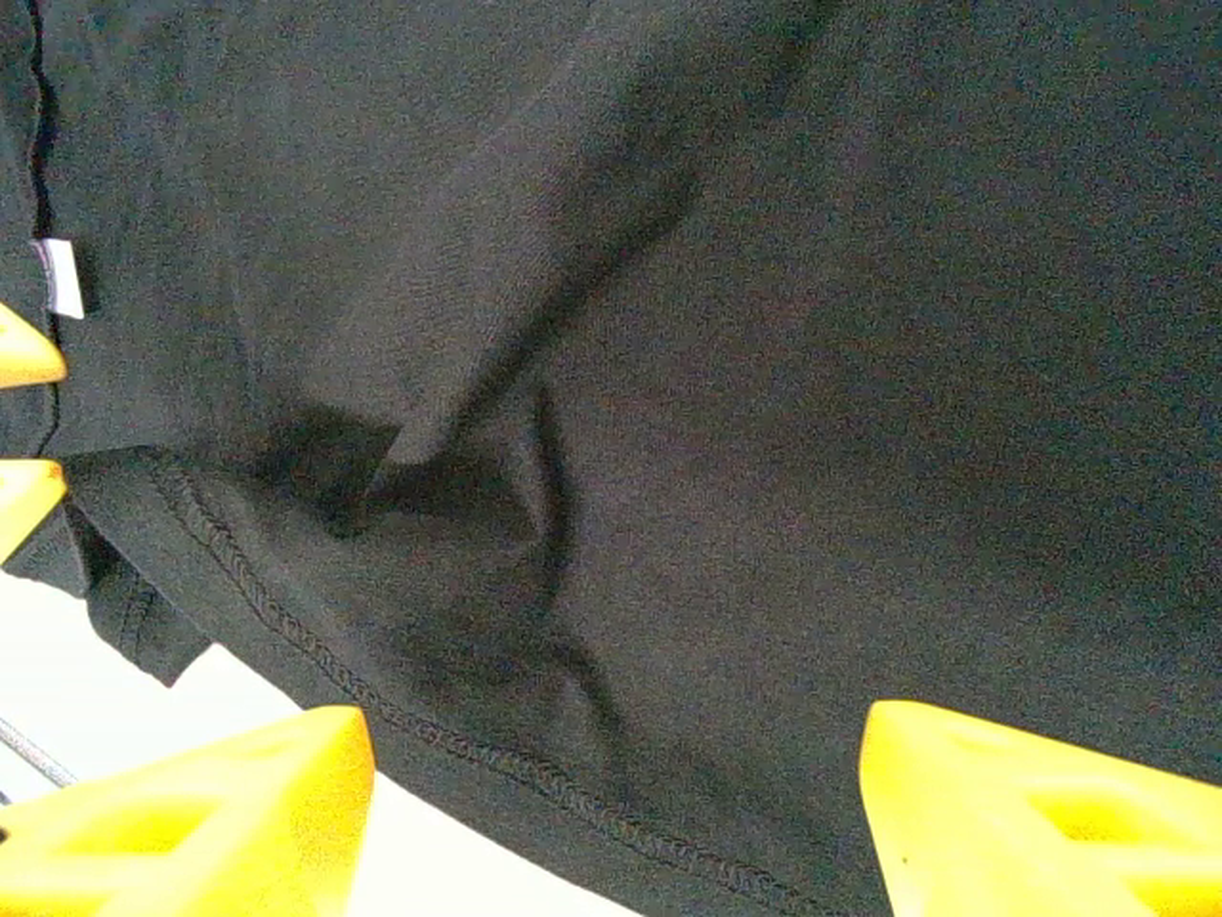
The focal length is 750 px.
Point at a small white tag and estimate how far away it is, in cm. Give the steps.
Pixel: (63, 279)
Edge pixels: (50, 237), (68, 317)
Size in pixels = sqrt((68 - 50)^2 + (317 - 237)^2) = 82 px
Physical size ≈ 2.9 cm
Distance from the camera = focal length * physical size / size in pixels = 750 * 2.9 / 82 = 26.5 cm
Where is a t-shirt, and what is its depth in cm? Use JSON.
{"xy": [860, 344], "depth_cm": 13.4}
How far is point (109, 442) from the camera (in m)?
0.259
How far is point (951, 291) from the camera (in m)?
0.126
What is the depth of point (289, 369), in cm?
20.7
